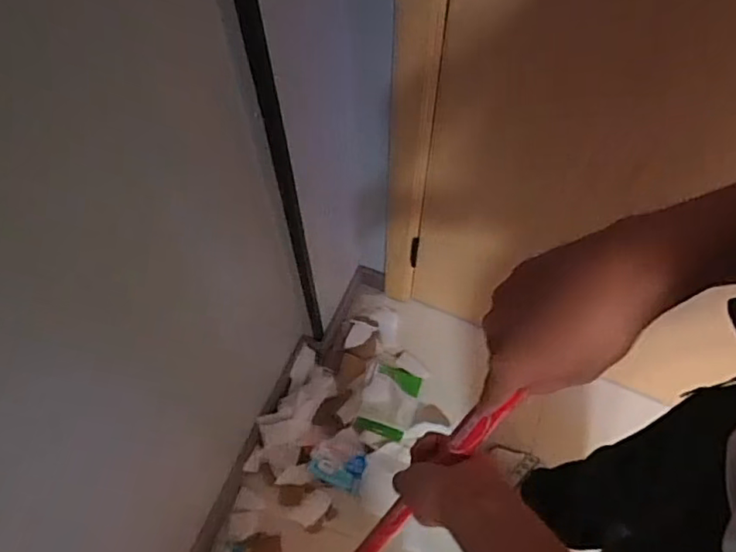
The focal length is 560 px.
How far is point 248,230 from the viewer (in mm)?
1045

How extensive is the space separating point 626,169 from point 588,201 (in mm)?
83

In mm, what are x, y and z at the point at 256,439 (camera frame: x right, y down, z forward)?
(-250, 366, 1261)

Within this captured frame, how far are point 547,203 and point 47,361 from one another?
39.99 inches

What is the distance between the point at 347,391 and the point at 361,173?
528 millimetres

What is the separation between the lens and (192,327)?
117.9 cm

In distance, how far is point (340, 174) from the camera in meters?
1.092

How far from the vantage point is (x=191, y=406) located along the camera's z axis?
122.5cm

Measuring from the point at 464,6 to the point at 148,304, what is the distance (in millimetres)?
803

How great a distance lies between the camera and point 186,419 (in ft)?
4.018

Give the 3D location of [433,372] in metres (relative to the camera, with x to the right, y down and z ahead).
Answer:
(0.158, 0.236, 1.376)

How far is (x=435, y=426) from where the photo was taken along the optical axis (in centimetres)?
128.4

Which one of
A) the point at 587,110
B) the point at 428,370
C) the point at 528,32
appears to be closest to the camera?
the point at 528,32

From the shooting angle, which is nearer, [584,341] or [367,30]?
[584,341]

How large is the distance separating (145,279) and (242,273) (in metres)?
0.185

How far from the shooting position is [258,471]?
1249 mm

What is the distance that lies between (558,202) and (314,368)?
0.683 meters

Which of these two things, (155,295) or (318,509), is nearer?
(155,295)

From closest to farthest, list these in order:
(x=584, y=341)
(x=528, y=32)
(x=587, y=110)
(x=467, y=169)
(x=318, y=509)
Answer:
1. (x=584, y=341)
2. (x=528, y=32)
3. (x=587, y=110)
4. (x=467, y=169)
5. (x=318, y=509)

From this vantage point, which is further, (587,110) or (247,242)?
(247,242)

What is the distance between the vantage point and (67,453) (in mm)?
1139

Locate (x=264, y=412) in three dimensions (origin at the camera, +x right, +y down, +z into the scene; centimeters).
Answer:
(-23.4, 30.7, 126.8)

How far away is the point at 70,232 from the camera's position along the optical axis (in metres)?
0.968
